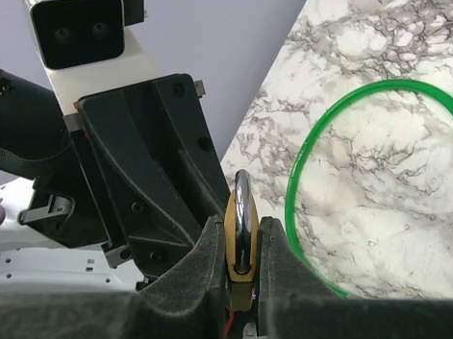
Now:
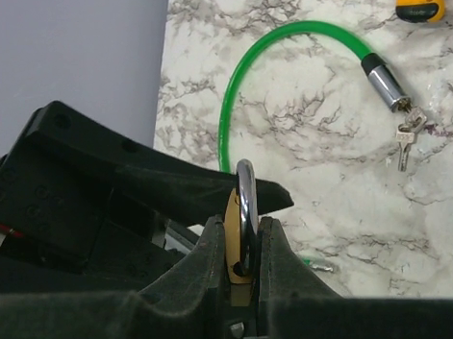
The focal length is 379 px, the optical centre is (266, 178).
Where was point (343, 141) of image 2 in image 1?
[418, 196]
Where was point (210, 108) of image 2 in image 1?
[297, 130]
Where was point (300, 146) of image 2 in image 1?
[374, 188]
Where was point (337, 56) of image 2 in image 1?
[437, 119]
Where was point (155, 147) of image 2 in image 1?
[230, 148]
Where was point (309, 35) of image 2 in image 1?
[417, 94]
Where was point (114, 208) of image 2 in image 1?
moved
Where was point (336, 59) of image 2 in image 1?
[436, 121]
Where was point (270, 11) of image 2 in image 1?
[386, 63]
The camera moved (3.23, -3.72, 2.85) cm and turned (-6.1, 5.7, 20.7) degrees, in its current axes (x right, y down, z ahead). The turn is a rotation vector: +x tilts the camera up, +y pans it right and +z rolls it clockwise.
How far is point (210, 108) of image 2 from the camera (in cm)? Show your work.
Same point in image 1: (297, 130)
Lens distortion: small
With the camera's turn undone = (297, 130) rotated by (6.1, -5.7, -20.7) degrees = (234, 88)
Shift in x = 234 - 210 = 24 px
Pixels from centre = 234 - 266 = -32 px
Depth = (focal length * move right - pixels from centre * move ahead) / shift = (379 * 3.23 - (-32) * 2.85) / 24 = (1224.17 - (-91.2)) / 24 = 1315.37 / 24 = 54.8 cm
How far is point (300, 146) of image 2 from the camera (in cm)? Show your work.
Same point in image 1: (374, 188)
Lens distortion: small
With the camera's turn undone = (374, 188) rotated by (6.1, -5.7, -20.7) degrees = (325, 117)
Shift in y = 117 - 146 = -29 px
Pixels from centre = 117 - 178 = -61 px
Depth = (focal length * move down - pixels from centre * move ahead) / shift = (379 * (-3.72) - (-61) * 2.85) / (-29) = (-1409.88 - (-173.85)) / (-29) = -1236.03 / (-29) = 42.6 cm
